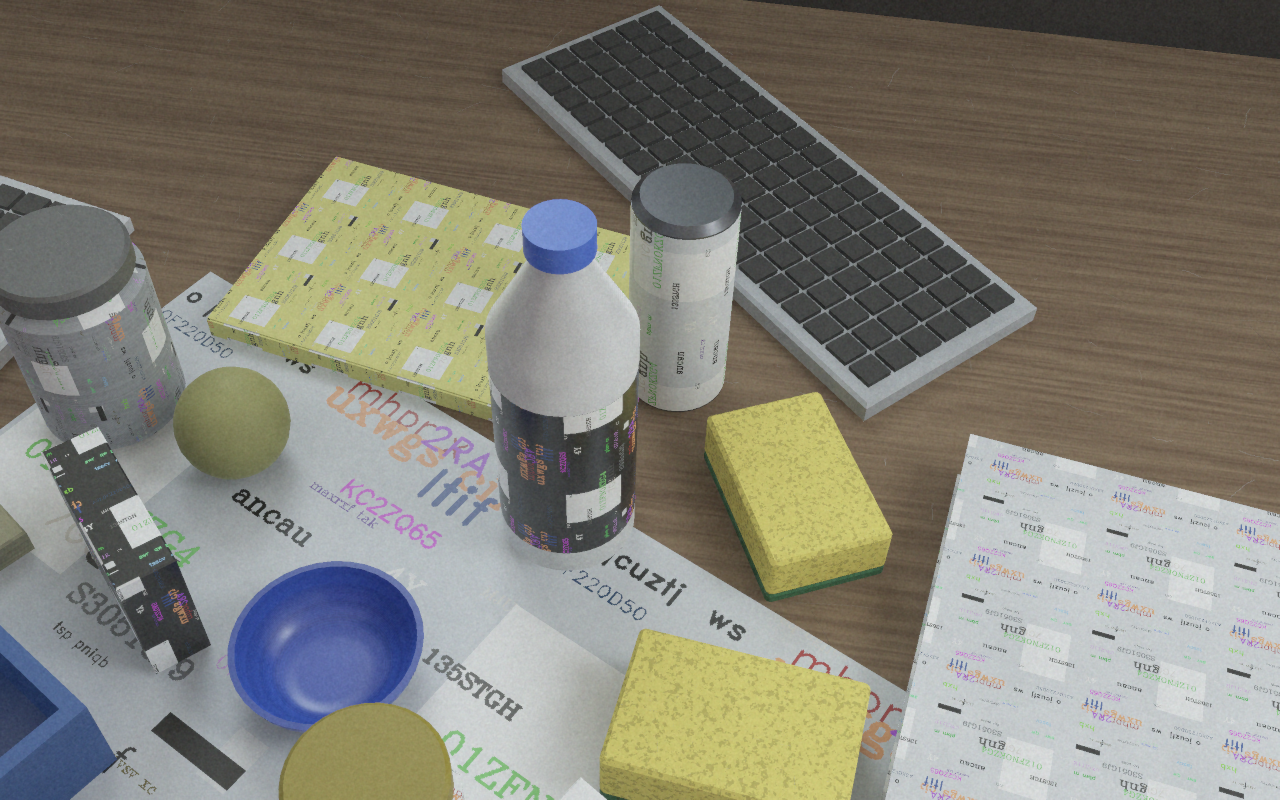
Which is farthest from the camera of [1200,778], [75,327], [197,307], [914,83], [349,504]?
[914,83]

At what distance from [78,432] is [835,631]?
391mm

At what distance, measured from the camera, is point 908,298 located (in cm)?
79.0

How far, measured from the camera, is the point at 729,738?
1.931 ft

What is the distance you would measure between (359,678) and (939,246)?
41.4 centimetres

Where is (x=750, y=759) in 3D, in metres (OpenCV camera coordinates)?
(0.046, 0.149, 0.582)

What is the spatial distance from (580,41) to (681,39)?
0.068 m

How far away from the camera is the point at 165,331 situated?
71.3 cm

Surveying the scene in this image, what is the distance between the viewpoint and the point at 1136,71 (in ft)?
3.149

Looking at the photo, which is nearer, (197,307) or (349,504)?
(349,504)

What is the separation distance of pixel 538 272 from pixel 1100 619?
11.78 inches

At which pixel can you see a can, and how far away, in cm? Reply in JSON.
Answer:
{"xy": [683, 282], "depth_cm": 67.5}

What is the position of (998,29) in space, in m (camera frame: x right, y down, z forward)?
(0.253, -0.261, 0.988)

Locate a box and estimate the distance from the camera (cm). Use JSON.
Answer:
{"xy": [127, 549], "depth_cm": 60.2}

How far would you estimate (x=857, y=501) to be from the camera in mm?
677

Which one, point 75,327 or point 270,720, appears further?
point 75,327

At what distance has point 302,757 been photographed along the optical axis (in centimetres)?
51.0

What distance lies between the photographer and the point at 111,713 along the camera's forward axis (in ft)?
2.070

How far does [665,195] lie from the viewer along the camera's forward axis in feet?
2.185
